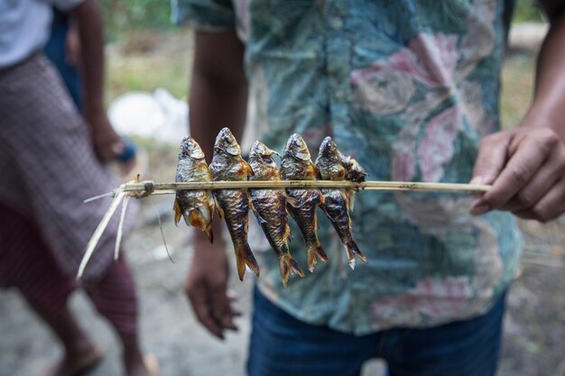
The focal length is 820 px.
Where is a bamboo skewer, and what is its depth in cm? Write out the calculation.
Location: (174, 187)
Edges: (87, 201), (488, 187)
Size in the image = sqrt((488 - 87)^2 + (201 - 187)^2) = 401 px
True size ≈ 39.0 cm
Depth = focal length * true size / size in the image = 820 * 39.0 / 401 = 79.8 cm
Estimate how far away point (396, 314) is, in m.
1.137
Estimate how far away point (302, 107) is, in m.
1.100
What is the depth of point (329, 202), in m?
0.869
